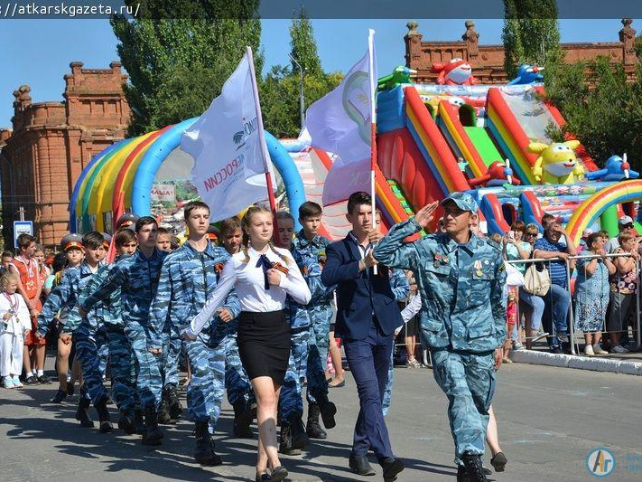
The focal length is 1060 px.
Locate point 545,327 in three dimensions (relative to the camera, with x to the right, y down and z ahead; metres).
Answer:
(3.05, 1.17, 14.43)

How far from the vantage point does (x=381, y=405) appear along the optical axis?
275 inches

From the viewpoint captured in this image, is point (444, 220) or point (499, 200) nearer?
point (444, 220)

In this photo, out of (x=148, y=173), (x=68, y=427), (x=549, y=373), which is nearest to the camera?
(x=68, y=427)

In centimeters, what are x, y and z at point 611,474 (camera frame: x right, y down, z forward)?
(185, 148, 677)

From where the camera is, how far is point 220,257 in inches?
329

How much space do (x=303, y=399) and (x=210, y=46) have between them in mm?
33901

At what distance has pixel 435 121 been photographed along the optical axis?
29207 millimetres

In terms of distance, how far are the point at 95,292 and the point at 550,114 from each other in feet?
78.0

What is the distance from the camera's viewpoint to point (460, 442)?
6.17 m

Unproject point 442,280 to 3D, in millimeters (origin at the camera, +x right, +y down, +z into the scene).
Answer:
(728, 237, 6360)

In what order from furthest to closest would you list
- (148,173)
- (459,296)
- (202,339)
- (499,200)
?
1. (499,200)
2. (148,173)
3. (202,339)
4. (459,296)

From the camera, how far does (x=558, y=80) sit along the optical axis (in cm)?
3357

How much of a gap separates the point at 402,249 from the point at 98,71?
5400 centimetres

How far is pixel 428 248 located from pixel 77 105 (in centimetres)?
5296

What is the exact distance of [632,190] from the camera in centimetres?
2143

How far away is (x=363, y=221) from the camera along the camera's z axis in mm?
7231

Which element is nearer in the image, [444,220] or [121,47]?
[444,220]

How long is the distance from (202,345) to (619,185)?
1519 centimetres

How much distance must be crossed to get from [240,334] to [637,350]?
8423 mm

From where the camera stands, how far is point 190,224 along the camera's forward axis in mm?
8093

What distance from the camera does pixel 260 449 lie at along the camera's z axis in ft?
21.8

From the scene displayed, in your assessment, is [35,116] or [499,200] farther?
[35,116]
